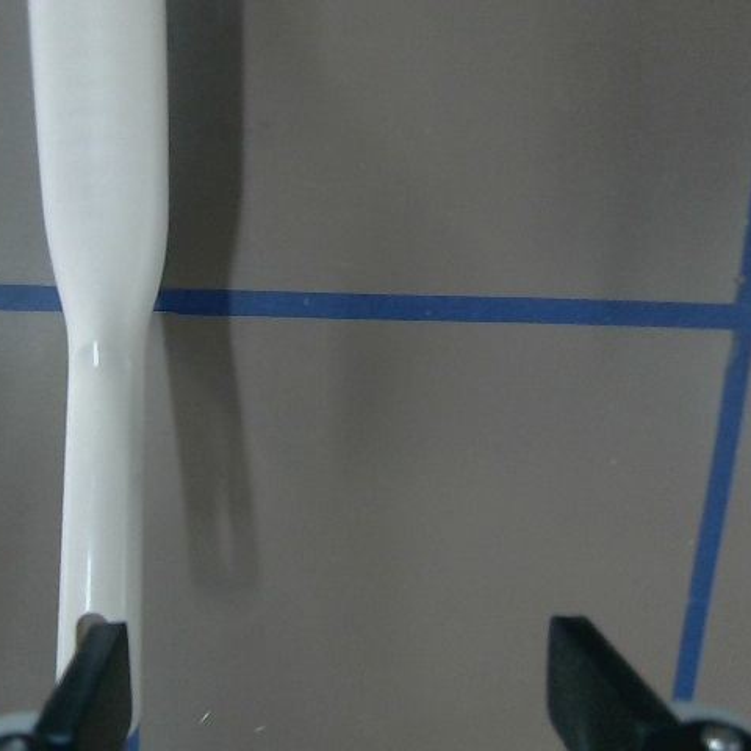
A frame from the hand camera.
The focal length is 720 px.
[request] Which way should the end effector shift to line up with the white brush handle located at x=99, y=50, left or right? Reply in plain English.
[reply] For alignment with the white brush handle located at x=99, y=50, the direction of travel is left.
[request] how much further does the gripper need to advance to be level with the white brush handle located at x=99, y=50
Reply in plain English.
[reply] Counting only the direction the gripper points, the white brush handle located at x=99, y=50 is ahead of the jaw tips by 5.6 cm.
